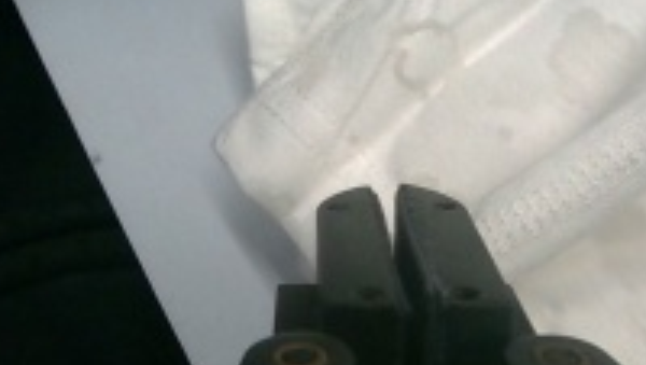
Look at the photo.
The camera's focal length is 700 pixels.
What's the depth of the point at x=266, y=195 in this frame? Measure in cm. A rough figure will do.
Somewhere near 16 cm.
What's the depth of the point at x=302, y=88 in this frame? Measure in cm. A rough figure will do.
Somewhere near 17 cm.
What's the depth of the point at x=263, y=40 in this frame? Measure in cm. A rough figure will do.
Somewhere near 18 cm.
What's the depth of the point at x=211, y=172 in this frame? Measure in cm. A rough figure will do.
Somewhere near 18 cm.
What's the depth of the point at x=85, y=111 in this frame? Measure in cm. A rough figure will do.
Somewhere near 20 cm.
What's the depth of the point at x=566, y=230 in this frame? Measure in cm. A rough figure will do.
Somewhere near 13 cm.
